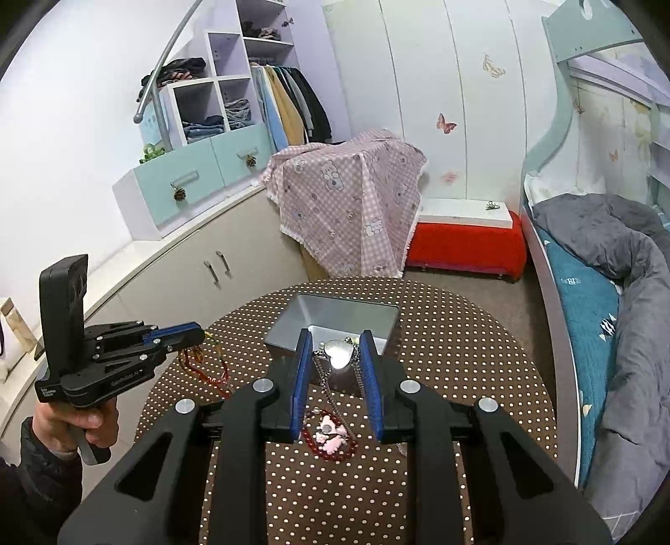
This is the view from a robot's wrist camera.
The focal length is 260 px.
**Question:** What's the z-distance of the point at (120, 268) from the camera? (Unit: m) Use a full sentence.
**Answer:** From the viewpoint of this photo, the point at (120, 268) is 0.688 metres away.

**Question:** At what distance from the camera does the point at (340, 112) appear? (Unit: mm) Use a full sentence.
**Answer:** The range from the camera to the point at (340, 112) is 1420 millimetres.

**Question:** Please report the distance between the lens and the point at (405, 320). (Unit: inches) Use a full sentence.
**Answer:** The distance between the lens and the point at (405, 320) is 14.2 inches.

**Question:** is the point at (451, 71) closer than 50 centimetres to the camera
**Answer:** No.

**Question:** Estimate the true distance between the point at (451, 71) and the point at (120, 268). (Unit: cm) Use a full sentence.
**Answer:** The estimated distance from the point at (120, 268) to the point at (451, 71) is 186.9 centimetres.

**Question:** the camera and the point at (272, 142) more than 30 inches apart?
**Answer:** Yes.

